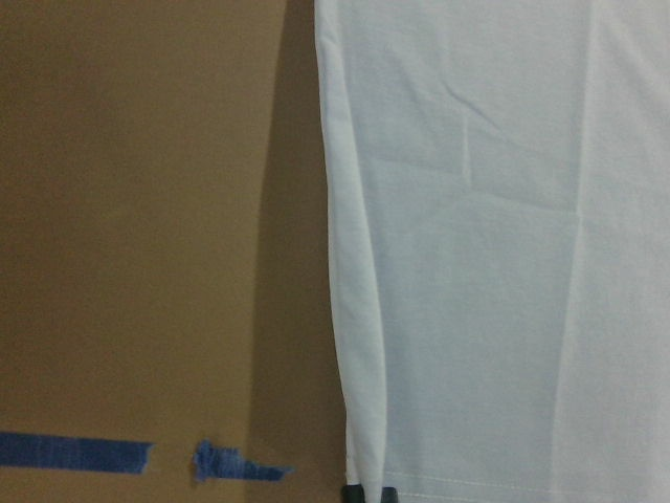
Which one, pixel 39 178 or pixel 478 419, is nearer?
pixel 39 178

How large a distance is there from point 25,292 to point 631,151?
10.38 inches

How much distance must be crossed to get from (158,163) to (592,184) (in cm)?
19.0

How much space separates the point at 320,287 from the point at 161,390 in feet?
0.215

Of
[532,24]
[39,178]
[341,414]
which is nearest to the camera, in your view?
[39,178]

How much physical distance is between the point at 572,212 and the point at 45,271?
8.40 inches

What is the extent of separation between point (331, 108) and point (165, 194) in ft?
0.234

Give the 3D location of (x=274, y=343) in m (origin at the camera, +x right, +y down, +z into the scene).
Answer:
(-0.022, 0.032, 0.177)

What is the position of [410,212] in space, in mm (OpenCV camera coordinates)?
(31, -17, 198)

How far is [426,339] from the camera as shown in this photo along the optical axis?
195 mm

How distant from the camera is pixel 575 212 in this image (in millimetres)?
223

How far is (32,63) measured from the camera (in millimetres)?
162

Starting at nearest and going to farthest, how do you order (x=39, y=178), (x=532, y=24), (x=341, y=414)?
(x=39, y=178) → (x=341, y=414) → (x=532, y=24)

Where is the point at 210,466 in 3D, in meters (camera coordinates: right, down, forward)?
(-0.043, 0.073, 0.167)

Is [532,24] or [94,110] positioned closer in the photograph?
[94,110]

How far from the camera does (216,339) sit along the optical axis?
17.1cm

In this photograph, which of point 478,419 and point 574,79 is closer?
point 478,419

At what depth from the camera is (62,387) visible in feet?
0.511

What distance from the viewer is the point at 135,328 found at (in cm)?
16.4

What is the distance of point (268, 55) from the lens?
0.186 meters

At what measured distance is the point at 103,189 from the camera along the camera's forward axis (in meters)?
0.165

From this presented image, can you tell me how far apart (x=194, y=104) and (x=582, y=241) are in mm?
177

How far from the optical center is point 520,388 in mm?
206
